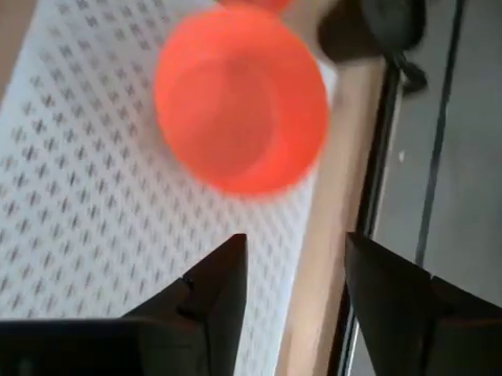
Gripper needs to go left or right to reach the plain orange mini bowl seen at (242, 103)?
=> Left.
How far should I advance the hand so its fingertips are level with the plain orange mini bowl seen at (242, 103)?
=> 16.4 cm.
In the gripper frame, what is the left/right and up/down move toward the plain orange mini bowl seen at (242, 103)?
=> 3.1 cm to the left; 2.7 cm up.
